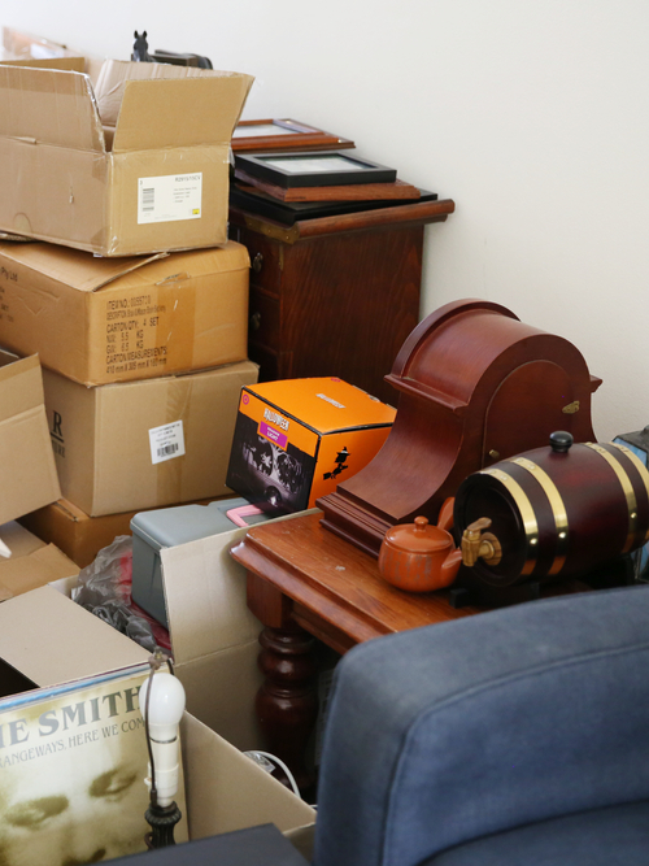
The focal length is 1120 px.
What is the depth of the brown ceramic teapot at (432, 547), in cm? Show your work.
Edge pixels: (379, 571), (491, 522)
True size: about 15.6 cm
Size in the image = sqrt((491 - 379)^2 + (571 - 522)^2) = 122 px
Distance = focal length * true size / size in the image = 1120 * 15.6 / 122 = 143.2 cm
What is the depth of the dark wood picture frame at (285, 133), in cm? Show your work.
Edge pixels: (231, 142), (353, 142)
True size: about 24.2 cm
Size in the image = 353 - 231 = 122 px
Distance = focal length * true size / size in the image = 1120 * 24.2 / 122 = 222.2 cm
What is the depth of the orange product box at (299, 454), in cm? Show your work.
Edge pixels: (234, 431), (390, 431)
True size: about 25.3 cm
Size in the image = 390 - 234 = 156 px
Distance = focal length * true size / size in the image = 1120 * 25.3 / 156 = 181.6 cm
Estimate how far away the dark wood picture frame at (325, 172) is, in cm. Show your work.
Edge pixels: (246, 173), (392, 168)
True size: about 27.1 cm
Size in the image = sqrt((392 - 246)^2 + (173 - 168)^2) = 146 px
Distance = focal length * true size / size in the image = 1120 * 27.1 / 146 = 207.9 cm
